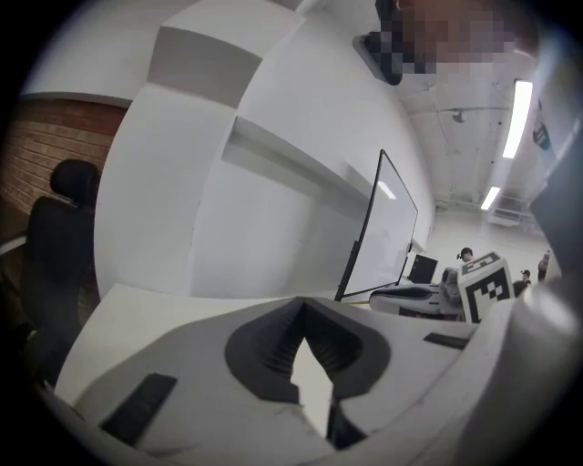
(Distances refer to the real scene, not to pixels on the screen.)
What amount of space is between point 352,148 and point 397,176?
48.9 cm

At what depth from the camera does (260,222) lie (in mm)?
747

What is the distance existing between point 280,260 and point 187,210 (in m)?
0.60

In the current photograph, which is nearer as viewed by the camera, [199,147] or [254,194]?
[199,147]

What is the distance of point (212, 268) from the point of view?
2.134 ft

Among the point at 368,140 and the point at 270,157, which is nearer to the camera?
the point at 270,157

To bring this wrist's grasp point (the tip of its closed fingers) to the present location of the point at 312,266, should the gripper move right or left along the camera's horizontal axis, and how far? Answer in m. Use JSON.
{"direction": "right", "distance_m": 0.137}

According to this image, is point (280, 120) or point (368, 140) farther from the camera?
point (368, 140)

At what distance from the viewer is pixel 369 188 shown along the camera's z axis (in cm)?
101.8

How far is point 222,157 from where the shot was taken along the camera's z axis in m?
0.57

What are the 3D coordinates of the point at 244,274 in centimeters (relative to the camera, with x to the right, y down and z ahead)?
(-28.6, 25.1, 75.3)

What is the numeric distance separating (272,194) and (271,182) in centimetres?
6.7

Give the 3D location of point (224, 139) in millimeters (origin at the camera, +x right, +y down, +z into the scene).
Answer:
(-273, -362, 450)

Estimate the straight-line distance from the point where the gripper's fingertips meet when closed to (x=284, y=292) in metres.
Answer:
0.92

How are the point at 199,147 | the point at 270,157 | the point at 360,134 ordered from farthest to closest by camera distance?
the point at 360,134 > the point at 270,157 > the point at 199,147

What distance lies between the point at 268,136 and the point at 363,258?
903 mm

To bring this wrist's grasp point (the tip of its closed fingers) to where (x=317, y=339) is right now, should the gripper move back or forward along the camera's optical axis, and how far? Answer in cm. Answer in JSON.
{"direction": "back", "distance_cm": 2.7}

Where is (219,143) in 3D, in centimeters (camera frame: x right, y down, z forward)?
(-26.9, -31.8, 40.9)

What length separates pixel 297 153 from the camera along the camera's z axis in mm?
652

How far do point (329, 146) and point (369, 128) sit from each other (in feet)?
2.02

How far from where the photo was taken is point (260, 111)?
1.565 ft

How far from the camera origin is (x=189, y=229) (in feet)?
1.38

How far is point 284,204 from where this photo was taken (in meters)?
0.80

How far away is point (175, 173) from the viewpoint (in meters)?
0.36

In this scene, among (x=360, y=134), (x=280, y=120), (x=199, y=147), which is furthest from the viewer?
(x=360, y=134)

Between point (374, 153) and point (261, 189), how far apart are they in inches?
40.78

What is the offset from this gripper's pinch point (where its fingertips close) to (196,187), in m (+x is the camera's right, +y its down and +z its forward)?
(-0.346, -0.207, 0.296)
